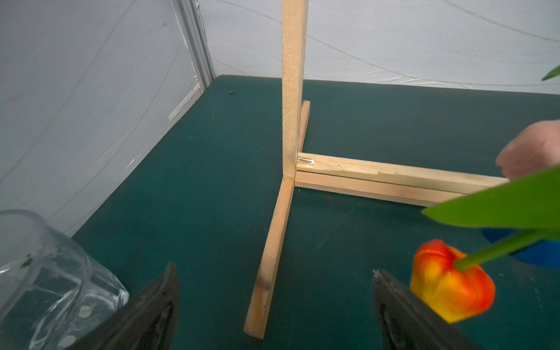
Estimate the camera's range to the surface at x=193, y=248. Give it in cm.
It's roughly 18.5 cm from the lens.
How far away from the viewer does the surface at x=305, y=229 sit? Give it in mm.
It's about 190 mm away.
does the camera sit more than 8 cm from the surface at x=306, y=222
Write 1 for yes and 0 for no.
1
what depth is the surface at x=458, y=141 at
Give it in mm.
It's roughly 256 mm from the lens.
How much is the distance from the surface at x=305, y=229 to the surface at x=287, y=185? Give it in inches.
I'd say 1.7 in.
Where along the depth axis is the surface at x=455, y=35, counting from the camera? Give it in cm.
31.2 cm, roughly.
